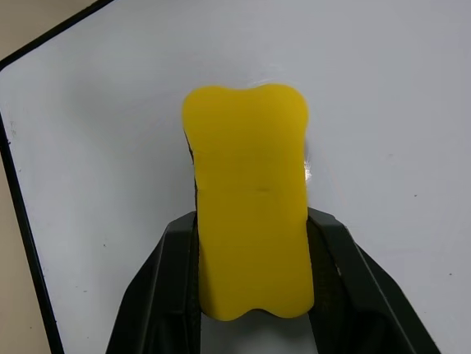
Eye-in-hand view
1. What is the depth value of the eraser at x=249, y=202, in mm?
85 millimetres
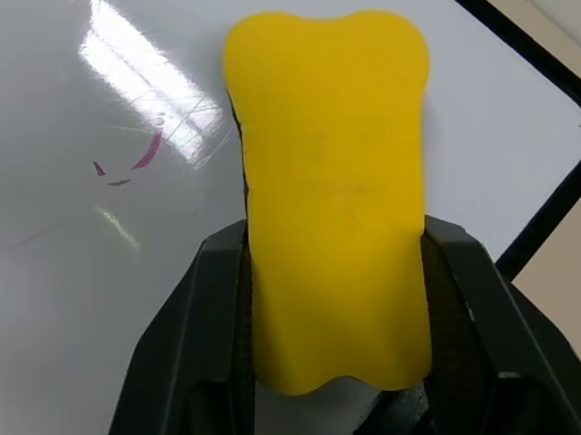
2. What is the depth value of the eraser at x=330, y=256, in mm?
86 millimetres
